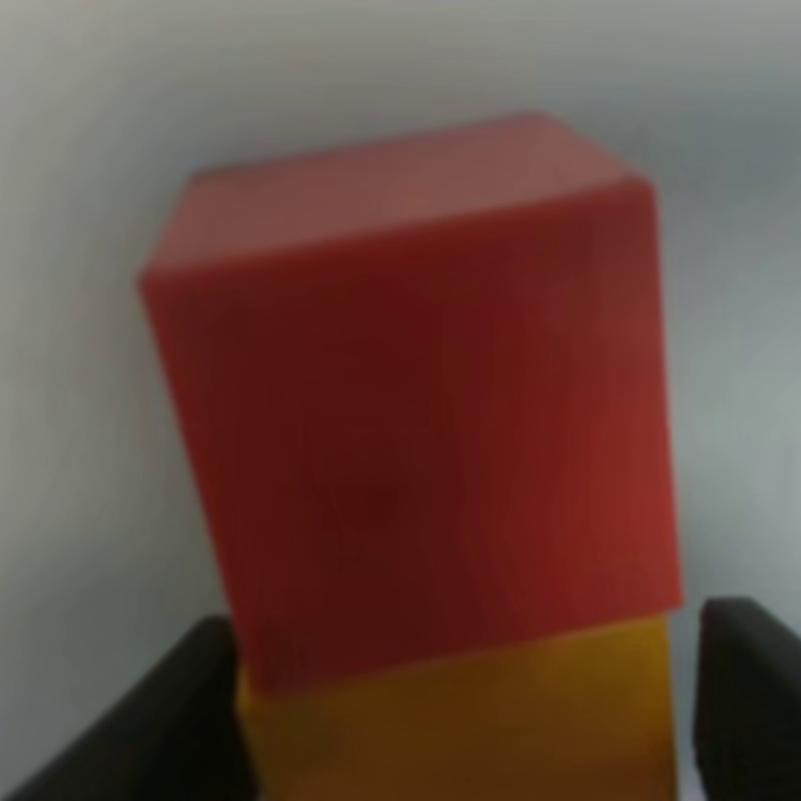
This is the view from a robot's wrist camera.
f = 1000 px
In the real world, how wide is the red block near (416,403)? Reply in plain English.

The red block near (416,403) is roughly 4cm across.

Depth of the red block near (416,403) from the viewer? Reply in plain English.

The camera sees the red block near (416,403) at a depth of 9cm.

